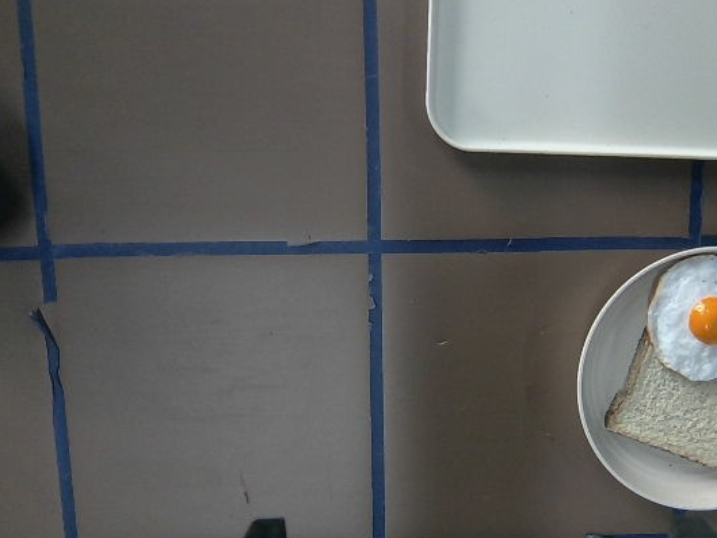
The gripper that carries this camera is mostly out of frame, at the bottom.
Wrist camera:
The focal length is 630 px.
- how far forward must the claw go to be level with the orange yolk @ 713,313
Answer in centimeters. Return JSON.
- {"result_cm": 28.8}
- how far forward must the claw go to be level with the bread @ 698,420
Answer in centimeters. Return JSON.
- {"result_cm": 30.7}
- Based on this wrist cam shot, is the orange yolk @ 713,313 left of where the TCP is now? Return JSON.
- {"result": false}
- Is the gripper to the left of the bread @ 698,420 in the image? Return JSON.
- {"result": true}
